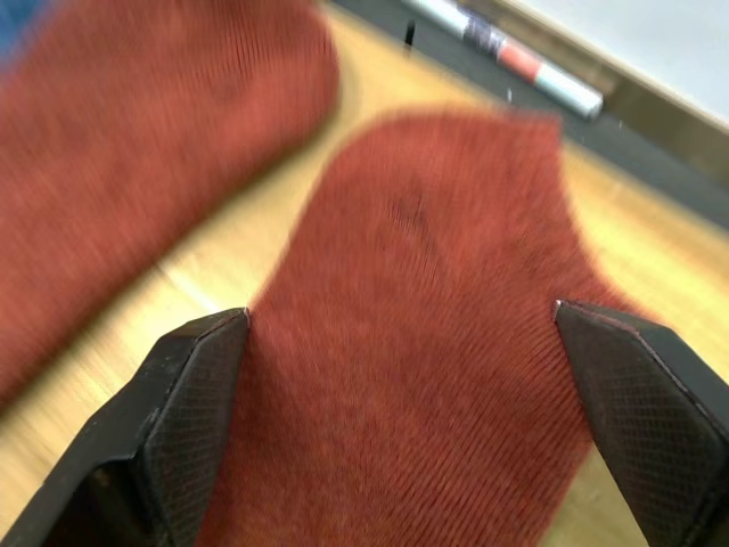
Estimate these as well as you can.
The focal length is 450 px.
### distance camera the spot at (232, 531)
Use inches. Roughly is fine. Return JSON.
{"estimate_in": 3}

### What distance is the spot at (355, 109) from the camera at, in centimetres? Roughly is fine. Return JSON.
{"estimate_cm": 13}

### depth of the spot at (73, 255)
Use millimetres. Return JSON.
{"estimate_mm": 111}

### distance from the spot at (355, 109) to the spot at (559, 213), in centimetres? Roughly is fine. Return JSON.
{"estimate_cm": 7}

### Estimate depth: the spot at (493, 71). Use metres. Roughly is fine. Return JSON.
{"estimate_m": 0.90}

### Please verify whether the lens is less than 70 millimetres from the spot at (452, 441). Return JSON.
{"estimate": false}

